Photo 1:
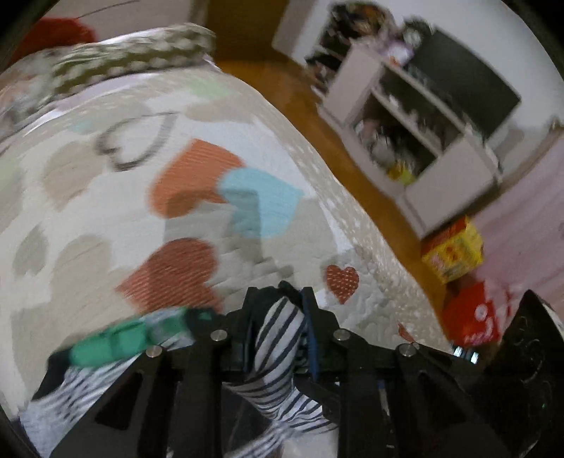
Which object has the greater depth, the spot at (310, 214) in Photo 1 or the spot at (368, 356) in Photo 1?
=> The spot at (310, 214) in Photo 1
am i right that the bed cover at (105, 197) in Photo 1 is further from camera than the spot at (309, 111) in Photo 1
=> No
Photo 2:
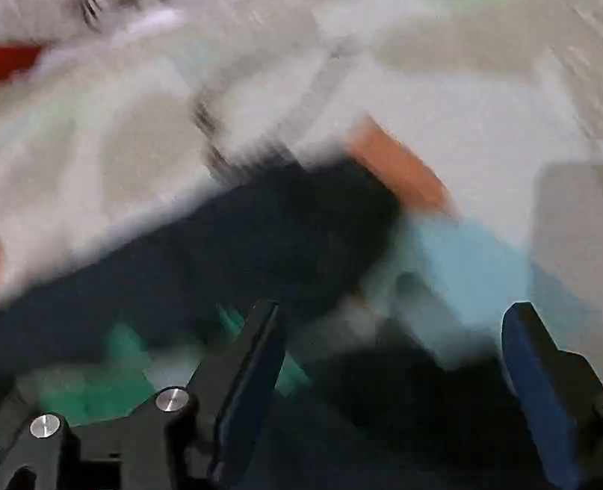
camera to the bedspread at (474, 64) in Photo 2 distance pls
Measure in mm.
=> 236 millimeters
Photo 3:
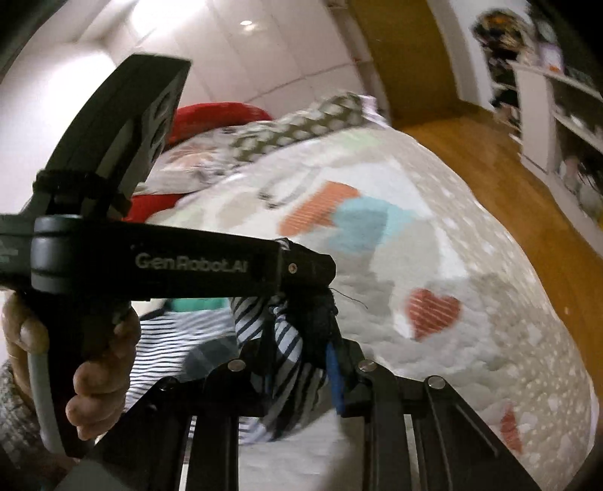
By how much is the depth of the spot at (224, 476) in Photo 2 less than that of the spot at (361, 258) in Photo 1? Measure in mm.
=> 177 millimeters
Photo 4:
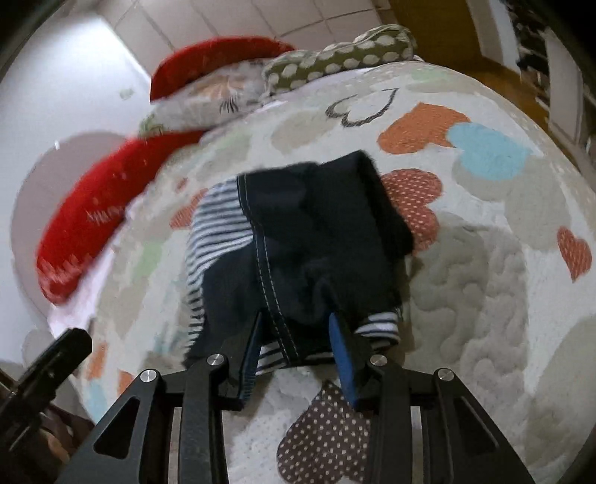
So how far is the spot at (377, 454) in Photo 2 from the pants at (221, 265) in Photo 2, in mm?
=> 123 millimeters
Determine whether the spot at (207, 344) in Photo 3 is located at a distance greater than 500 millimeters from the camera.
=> No
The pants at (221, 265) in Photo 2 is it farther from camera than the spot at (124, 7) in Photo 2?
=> No
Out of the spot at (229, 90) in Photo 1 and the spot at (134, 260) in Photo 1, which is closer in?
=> The spot at (134, 260) in Photo 1
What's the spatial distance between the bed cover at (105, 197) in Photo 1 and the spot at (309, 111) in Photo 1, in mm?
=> 1698 millimeters
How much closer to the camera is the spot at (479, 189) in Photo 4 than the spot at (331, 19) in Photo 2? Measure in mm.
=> 195 millimeters
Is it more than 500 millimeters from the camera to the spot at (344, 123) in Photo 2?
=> No
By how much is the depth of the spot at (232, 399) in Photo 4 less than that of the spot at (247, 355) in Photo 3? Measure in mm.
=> 23 millimeters
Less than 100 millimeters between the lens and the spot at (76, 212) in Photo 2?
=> No
